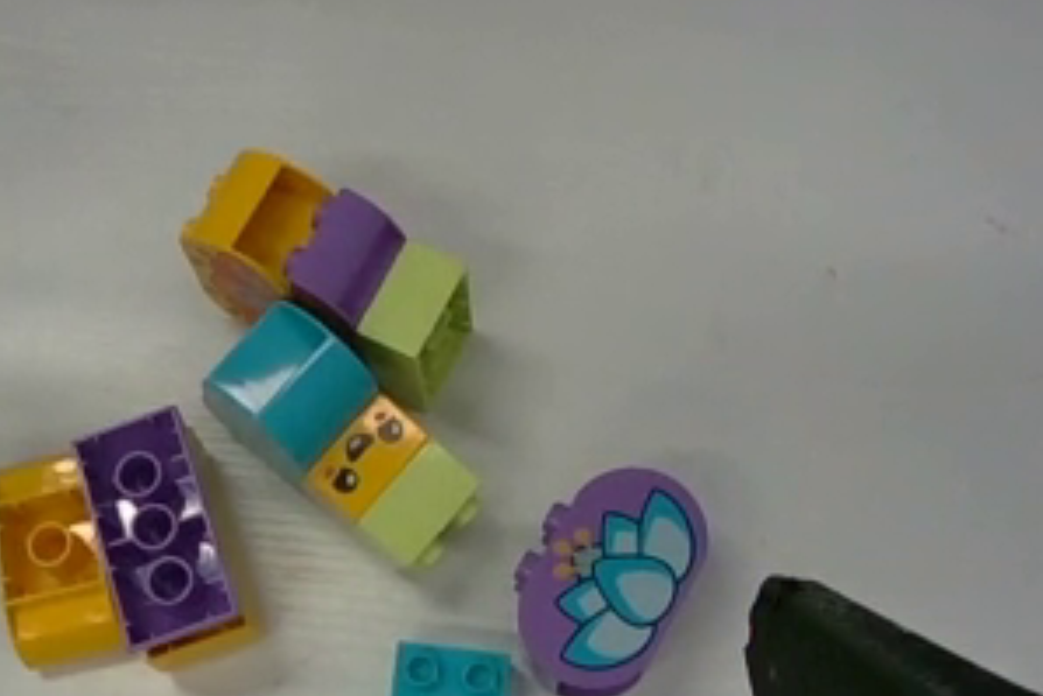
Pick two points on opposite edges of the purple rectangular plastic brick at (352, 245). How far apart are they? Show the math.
Real size ≈ 3.3 cm
Opposite edges: (312, 306), (378, 207)
Size in pixels = √((378 - 312)² + (306 - 207)²) = 119 px
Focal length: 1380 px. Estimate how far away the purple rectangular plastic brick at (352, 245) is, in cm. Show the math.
Distance = focal length × real size / size in pixels = 1380 × 3.3 / 119 = 38.3 cm
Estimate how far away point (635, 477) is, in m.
0.375
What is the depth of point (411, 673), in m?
0.375
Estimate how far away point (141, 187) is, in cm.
46.0
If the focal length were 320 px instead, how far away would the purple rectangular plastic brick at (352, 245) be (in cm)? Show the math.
Distance = focal length × real size / size in pixels = 320 × 3.3 / 119 = 8.9 cm
